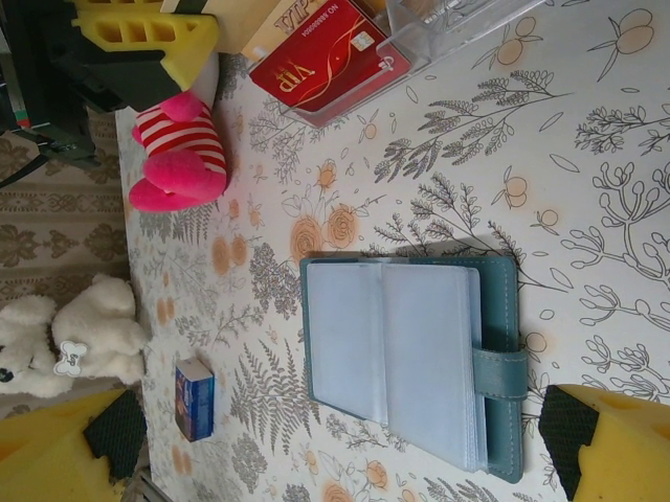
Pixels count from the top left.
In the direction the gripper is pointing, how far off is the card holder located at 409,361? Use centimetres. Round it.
10 centimetres in the pointing direction.
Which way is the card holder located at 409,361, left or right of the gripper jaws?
Right, as far as I can tell.
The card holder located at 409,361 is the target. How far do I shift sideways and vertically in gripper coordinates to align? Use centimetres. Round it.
You'd move 4 centimetres to the right and 7 centimetres down.
